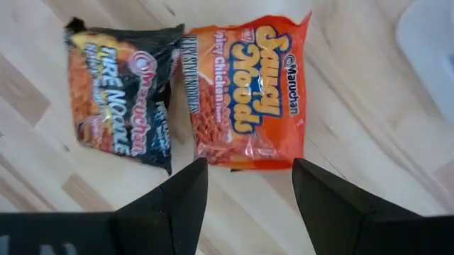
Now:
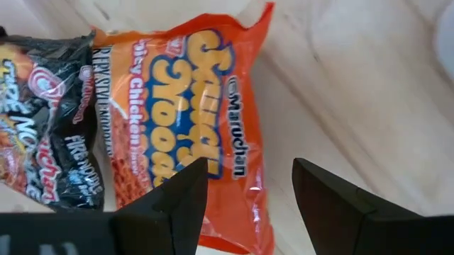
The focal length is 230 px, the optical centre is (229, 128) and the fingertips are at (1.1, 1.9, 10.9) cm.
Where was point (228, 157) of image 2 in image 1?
[286, 104]
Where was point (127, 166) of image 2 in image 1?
[212, 117]
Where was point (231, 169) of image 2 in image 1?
[288, 110]
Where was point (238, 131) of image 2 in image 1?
[293, 86]
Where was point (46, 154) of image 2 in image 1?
[140, 116]
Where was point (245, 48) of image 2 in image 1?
[297, 37]
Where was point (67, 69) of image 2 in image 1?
[163, 52]
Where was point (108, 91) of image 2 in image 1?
[196, 66]
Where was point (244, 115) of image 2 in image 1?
[297, 77]
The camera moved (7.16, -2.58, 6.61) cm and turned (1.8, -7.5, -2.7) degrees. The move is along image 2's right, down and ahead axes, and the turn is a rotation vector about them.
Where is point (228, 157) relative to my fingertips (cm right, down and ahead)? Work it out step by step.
Match in image 1: (286, 104)
Lens distortion: small
Without the rotation = (286, 104) rotated by (-1.8, 7.5, 2.7) degrees = (320, 114)
Parallax in x = 320 - 228 = 92 px
Pixels from centre = 320 - 229 = 91 px
Depth = (focal length * move right - pixels from centre * move ahead) / parallax = (230 * 7.16 - 91 * 6.61) / 92 = (1646.8 - 601.51) / 92 = 1045.29 / 92 = 11.4 cm
Right of the camera = (x - centre x) * depth / focal length = (228 - 229) * 11.4 / 230 = 0.0 cm
Down from the camera = (y - centre y) * depth / focal length = (157 - 128) * 11.4 / 230 = 1.4 cm
From the fingertips = (right, down, depth) - fingertips = (0.0, 1.4, 11.4) - (1.1, 1.9, 10.9) = (-1.1, -0.5, 0.5) cm
Is that point where the fingertips would close? maybe
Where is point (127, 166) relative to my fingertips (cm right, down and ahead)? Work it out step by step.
Match in image 1: (212, 117)
Lens distortion: small
Without the rotation = (212, 117) rotated by (-1.8, 7.5, 2.7) degrees = (243, 124)
Parallax in x = 243 - 127 = 116 px
Pixels from centre = 243 - 229 = 14 px
Depth = (focal length * move right - pixels from centre * move ahead) / parallax = (230 * 7.16 - 14 * 6.61) / 116 = (1646.8 - 92.54) / 116 = 1554.26 / 116 = 13.4 cm
Right of the camera = (x - centre x) * depth / focal length = (127 - 229) * 13.4 / 230 = -5.9 cm
Down from the camera = (y - centre y) * depth / focal length = (166 - 128) * 13.4 / 230 = 2.2 cm
From the fingertips = (right, down, depth) - fingertips = (-5.9, 2.2, 13.4) - (1.1, 1.9, 10.9) = (-7.0, 0.3, 2.5) cm
Is that point where the fingertips would close? no
